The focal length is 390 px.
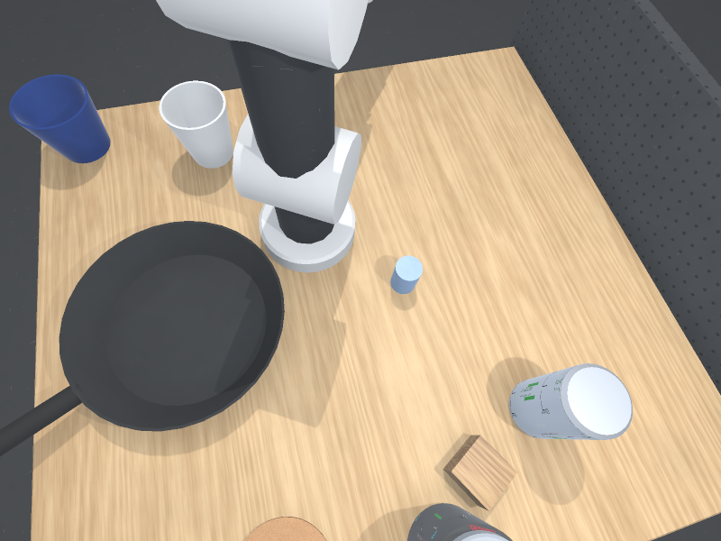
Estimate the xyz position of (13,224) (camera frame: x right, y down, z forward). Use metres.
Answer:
(-1.094, -0.144, 1.237)

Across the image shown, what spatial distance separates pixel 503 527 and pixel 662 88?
53.3 centimetres

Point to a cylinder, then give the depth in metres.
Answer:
(406, 274), 0.469 metres

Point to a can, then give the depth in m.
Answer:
[572, 404], 0.349 m

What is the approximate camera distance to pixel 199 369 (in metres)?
0.455

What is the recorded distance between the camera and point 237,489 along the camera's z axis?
0.414 m

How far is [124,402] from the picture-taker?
1.384ft

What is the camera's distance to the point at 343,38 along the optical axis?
0.766ft

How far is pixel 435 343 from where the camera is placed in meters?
0.487

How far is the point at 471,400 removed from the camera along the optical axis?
1.520 ft

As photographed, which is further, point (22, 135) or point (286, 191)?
point (22, 135)

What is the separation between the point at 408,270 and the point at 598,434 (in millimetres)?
243

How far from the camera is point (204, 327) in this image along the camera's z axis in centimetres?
47.4

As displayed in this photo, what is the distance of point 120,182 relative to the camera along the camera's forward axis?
0.549 meters

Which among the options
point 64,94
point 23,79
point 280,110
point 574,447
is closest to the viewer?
point 280,110

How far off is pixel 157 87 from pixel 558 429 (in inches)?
66.91

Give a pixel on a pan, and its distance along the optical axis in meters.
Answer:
(164, 331), 0.469 meters

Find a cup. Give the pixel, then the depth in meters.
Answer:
[56, 108], 0.539 meters

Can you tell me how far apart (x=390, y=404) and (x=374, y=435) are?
3.9 cm

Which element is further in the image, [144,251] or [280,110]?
[144,251]

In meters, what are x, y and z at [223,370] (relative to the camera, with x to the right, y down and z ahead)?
(-0.159, 0.116, 0.456)
